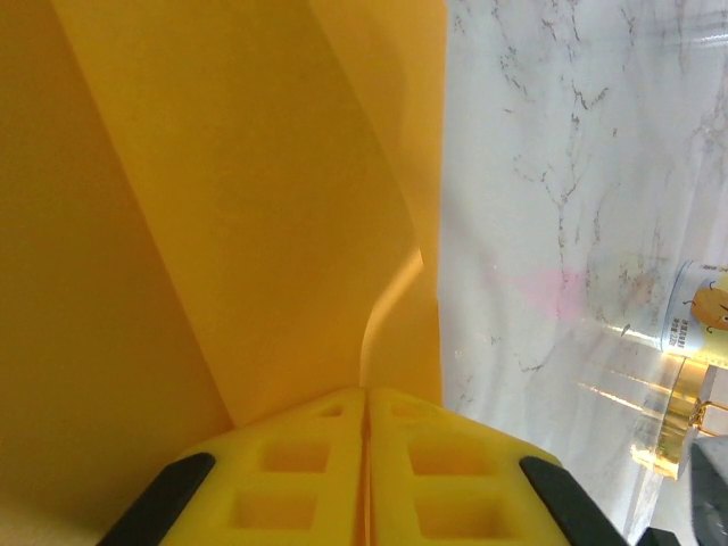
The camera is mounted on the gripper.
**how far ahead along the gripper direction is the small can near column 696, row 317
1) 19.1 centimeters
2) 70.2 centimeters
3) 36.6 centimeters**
1) 19.1 centimeters

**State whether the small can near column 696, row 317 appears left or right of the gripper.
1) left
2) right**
2) right

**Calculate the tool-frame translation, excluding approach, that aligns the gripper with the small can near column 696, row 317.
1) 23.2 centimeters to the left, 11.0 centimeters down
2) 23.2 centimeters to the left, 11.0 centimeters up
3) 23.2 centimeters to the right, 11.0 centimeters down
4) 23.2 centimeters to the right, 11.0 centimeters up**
3) 23.2 centimeters to the right, 11.0 centimeters down

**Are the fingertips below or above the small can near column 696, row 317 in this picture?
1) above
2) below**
2) below

